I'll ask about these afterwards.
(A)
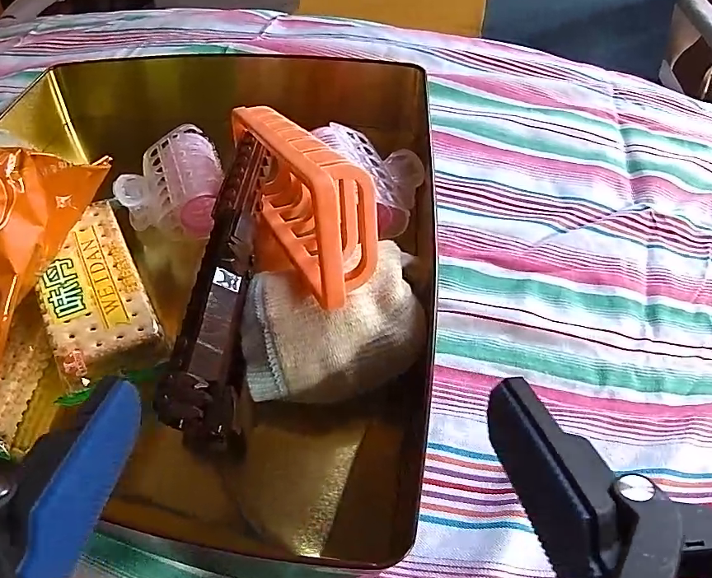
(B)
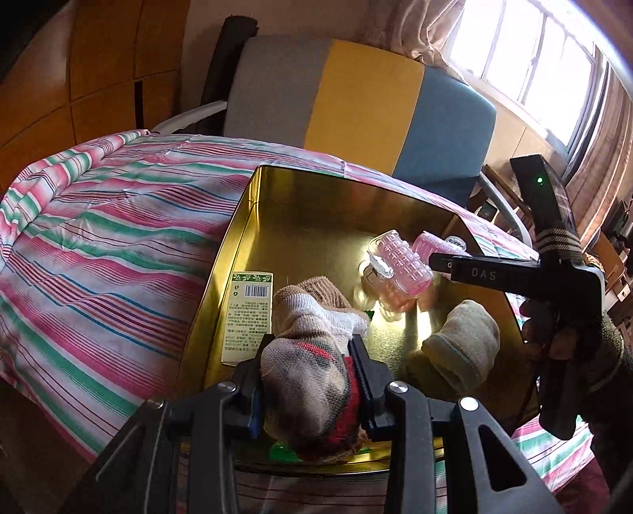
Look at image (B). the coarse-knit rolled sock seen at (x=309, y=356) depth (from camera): 8.8 centimeters.
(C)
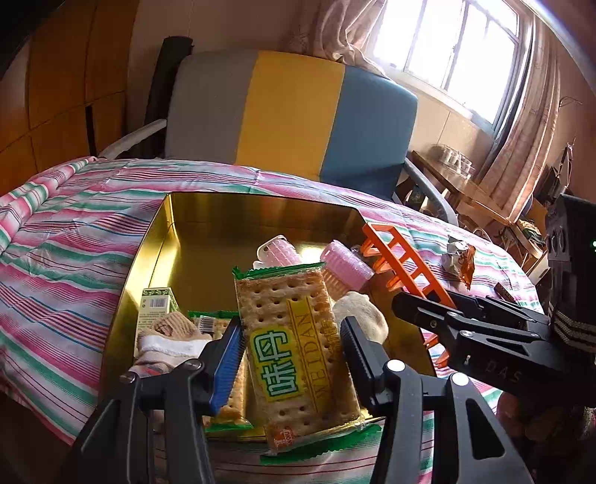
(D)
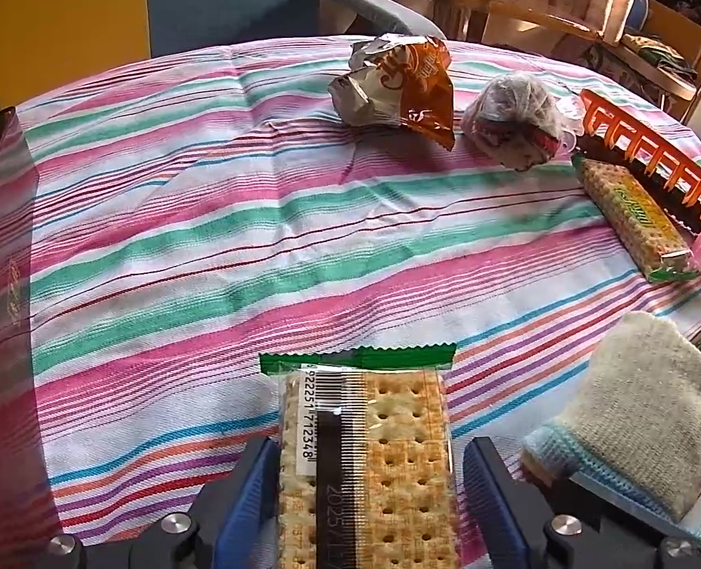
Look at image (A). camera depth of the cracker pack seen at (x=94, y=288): 19.3 centimeters.
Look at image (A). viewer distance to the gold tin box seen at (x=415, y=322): 18.4 centimeters.
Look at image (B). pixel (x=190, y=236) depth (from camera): 23.1 centimeters.
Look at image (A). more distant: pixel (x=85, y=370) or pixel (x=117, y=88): Pixel (x=117, y=88).
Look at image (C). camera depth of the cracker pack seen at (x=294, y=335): 10.5 centimeters.
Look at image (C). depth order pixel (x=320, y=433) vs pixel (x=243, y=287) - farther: Pixel (x=243, y=287).
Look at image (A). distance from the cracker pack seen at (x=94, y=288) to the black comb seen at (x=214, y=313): 5.8 centimeters.
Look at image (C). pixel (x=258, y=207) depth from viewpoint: 30.2 centimeters.
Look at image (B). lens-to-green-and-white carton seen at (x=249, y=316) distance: 15.0 centimeters.
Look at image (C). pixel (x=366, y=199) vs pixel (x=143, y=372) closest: Pixel (x=143, y=372).
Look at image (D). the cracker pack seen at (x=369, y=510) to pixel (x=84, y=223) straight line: 18.7 centimeters.
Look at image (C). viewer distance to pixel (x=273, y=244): 25.2 centimeters.
